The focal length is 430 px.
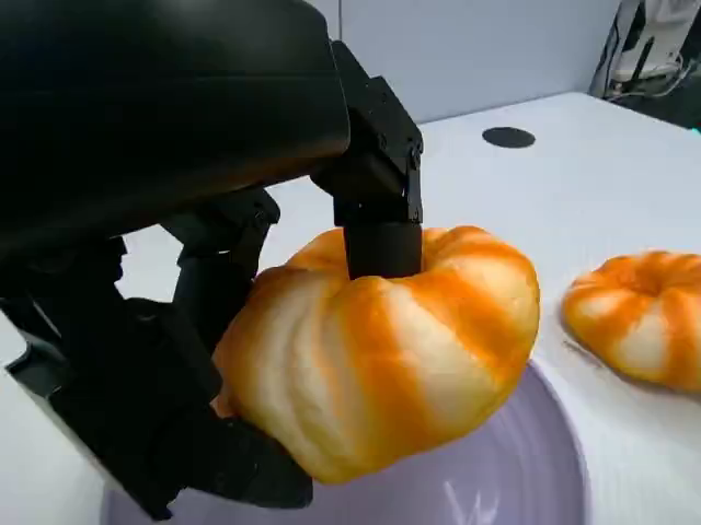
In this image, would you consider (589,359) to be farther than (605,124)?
No

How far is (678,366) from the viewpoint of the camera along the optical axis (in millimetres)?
203

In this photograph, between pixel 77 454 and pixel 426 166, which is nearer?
pixel 77 454

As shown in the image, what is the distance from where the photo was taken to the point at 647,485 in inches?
7.46

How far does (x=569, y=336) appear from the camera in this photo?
0.825 ft

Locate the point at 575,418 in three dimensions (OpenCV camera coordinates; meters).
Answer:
(0.110, 0.078, 0.214)

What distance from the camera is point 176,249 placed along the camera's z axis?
329 mm

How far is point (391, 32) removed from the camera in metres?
0.399

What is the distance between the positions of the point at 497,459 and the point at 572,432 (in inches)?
1.38

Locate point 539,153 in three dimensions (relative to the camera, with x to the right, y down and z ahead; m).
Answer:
(0.178, -0.108, 0.417)

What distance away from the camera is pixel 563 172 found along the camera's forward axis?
391 millimetres

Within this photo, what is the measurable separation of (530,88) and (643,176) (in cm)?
18.2

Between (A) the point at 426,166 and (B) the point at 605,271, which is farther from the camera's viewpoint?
(A) the point at 426,166

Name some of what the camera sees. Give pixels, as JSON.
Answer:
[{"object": "bread", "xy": [385, 343]}]

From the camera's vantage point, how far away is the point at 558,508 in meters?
0.171

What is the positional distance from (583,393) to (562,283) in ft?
0.273

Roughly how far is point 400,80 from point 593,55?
25.2 cm

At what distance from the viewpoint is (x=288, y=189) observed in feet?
1.280
